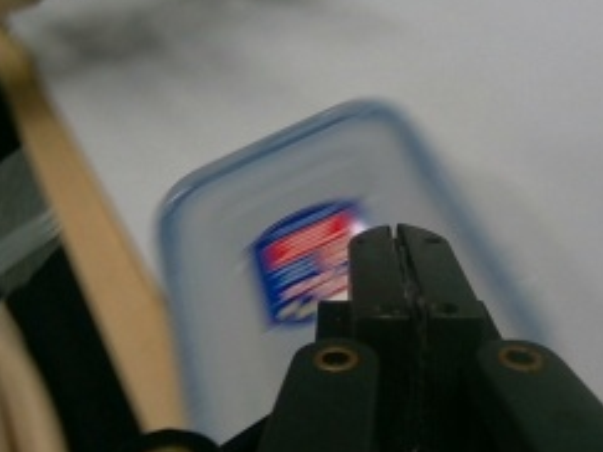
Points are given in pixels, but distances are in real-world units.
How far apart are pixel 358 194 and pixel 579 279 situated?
8.4 cm

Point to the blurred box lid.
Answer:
(321, 252)

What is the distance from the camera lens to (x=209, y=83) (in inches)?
12.49

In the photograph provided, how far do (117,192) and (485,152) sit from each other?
0.18m

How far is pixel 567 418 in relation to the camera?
5.7 cm

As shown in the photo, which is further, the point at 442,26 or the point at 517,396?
the point at 442,26

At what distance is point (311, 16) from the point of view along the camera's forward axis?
1.065 feet

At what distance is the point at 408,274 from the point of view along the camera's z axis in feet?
0.31

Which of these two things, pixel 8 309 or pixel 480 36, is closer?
pixel 480 36

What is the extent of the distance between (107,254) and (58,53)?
18.9 centimetres

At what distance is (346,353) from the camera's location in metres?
0.07

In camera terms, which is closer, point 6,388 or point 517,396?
point 517,396

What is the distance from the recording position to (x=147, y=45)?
0.36 meters

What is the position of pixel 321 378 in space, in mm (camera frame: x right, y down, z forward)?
(3, 19, 68)

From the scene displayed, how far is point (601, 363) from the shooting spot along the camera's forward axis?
160mm

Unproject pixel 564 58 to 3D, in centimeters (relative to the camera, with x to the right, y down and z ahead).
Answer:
(12.2, -7.8, 24.1)

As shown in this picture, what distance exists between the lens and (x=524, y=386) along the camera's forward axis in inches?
2.51
